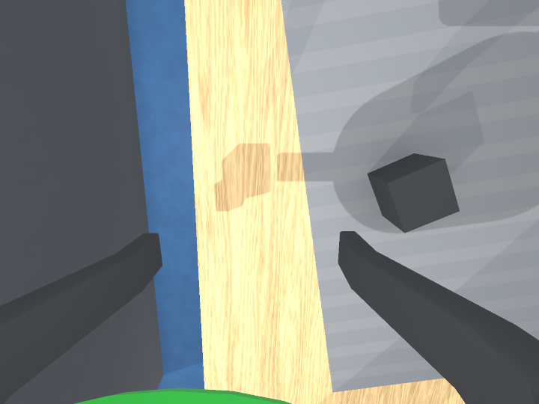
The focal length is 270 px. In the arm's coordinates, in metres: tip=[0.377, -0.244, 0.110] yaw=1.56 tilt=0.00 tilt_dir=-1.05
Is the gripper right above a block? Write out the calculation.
Block: pixel (414, 191)
Spot straight below the gripper: (256, 210)
Gap right in the image ≈ 0.100 m
Gap up in the image ≈ 0.023 m
Image right, in the arm's axes = (cos(yaw), sin(yaw)) = (cos(1.56), sin(1.56)) = (0.011, 1.000)
Image up, in the arm's axes = (-sin(yaw), cos(yaw)) = (-1.000, 0.011)
Move = gap right × image right + gap up × image up = 0.100 × (0.011, 1.000) + 0.023 × (-1.000, 0.011) = (-0.022, 0.100) m
Goal = tip + move = (0.377, -0.244) + (-0.022, 0.100) = (0.355, -0.144) m
Distance to move = √((-0.022)² + 0.100²) = 0.102 m
Lined up (within 0.02 m)? 0.102 ≥ 0.02, so no
